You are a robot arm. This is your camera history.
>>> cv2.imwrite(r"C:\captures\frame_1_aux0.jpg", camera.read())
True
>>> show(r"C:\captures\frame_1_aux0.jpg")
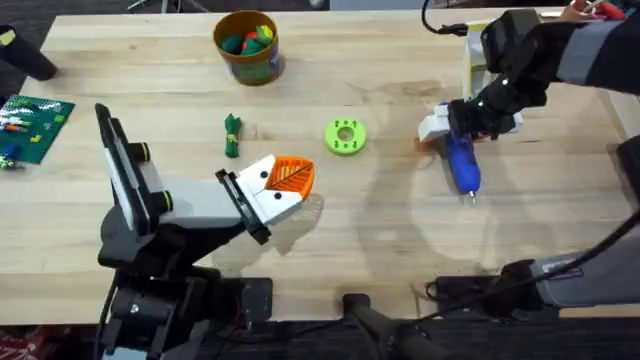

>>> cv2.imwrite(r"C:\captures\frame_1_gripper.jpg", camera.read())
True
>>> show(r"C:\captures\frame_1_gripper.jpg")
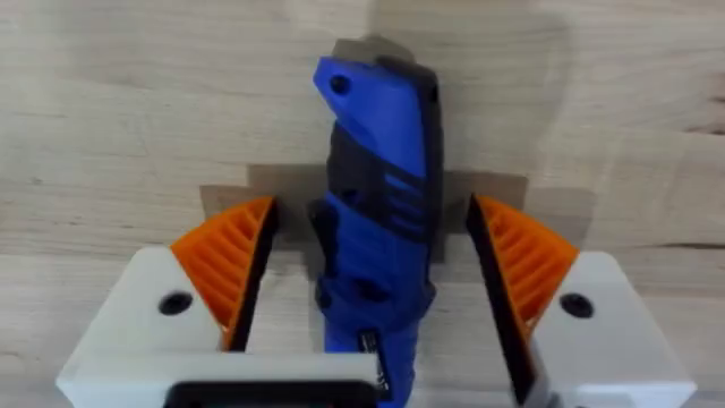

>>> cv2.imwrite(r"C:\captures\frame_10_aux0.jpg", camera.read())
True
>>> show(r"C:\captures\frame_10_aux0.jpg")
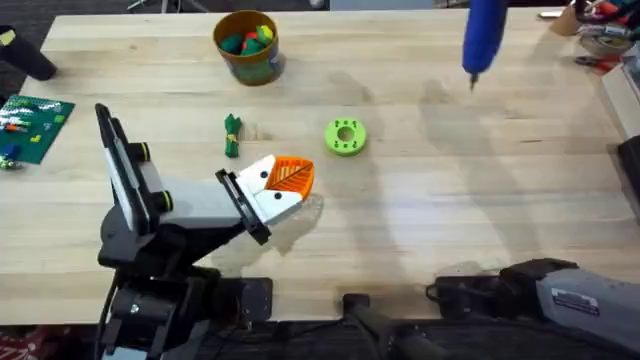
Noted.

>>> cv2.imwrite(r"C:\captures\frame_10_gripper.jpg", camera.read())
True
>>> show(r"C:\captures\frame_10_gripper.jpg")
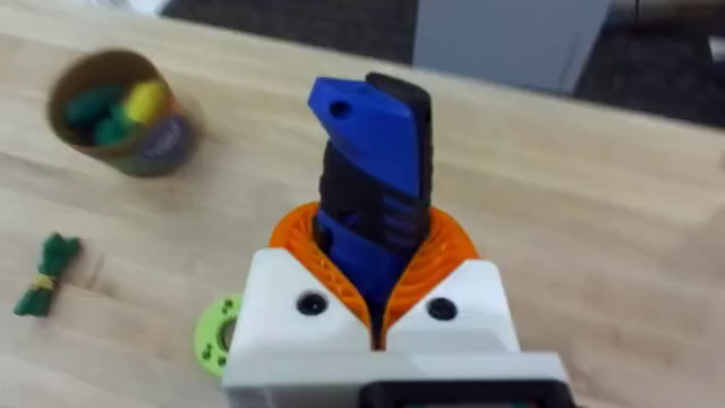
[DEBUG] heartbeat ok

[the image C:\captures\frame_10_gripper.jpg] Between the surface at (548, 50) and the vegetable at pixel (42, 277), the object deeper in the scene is the surface at (548, 50).
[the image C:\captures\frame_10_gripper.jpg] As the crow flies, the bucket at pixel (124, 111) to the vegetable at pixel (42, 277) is 21.9 cm.
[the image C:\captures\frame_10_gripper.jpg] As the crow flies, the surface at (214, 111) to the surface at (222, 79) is 5.5 cm.
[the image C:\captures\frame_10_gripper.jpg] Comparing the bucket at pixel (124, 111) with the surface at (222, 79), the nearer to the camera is the bucket at pixel (124, 111).
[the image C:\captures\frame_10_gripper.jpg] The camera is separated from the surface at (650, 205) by 54.2 cm.
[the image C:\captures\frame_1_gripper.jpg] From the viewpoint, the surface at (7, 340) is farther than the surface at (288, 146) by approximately 5.0 cm.
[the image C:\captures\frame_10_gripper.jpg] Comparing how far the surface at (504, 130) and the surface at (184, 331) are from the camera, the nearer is the surface at (184, 331).
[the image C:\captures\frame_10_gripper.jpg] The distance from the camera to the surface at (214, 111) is 59.4 cm.
